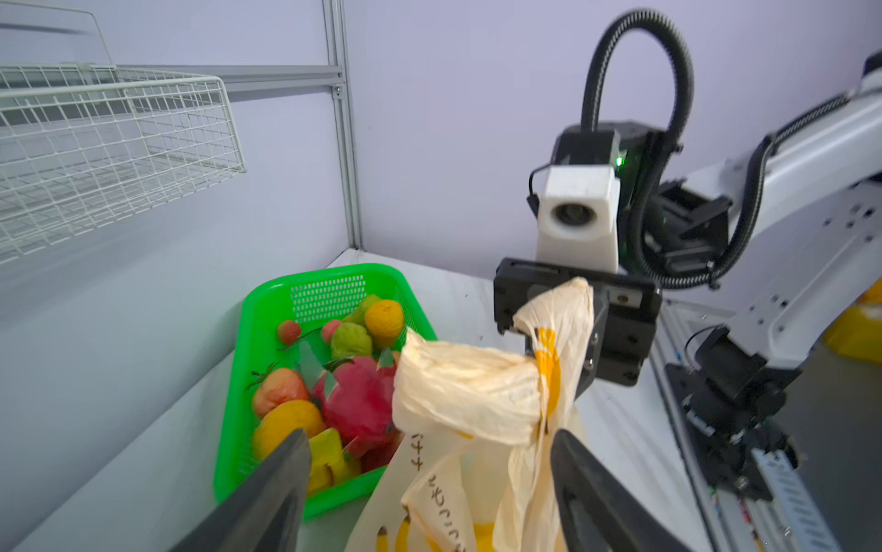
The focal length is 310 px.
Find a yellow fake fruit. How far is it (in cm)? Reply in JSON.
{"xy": [384, 317], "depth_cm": 50.3}
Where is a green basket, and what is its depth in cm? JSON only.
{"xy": [310, 297], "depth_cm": 57.5}
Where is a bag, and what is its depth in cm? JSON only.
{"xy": [482, 405], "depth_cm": 13.1}
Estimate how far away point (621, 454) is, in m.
0.426
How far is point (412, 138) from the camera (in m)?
0.721
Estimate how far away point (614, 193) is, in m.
0.151
